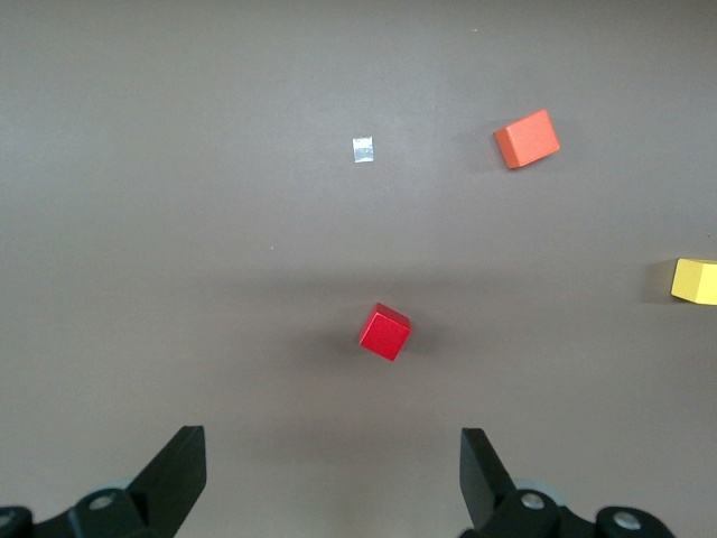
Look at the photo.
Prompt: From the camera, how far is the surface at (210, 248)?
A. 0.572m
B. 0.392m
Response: A.

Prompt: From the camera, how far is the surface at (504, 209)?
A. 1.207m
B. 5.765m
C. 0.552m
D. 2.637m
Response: C.

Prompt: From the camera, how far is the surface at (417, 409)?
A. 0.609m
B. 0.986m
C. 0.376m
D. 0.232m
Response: A.

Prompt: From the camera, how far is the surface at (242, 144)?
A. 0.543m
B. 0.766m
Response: A.

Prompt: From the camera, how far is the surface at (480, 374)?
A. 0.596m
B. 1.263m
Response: A.

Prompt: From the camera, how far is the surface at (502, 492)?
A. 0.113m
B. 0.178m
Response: A.

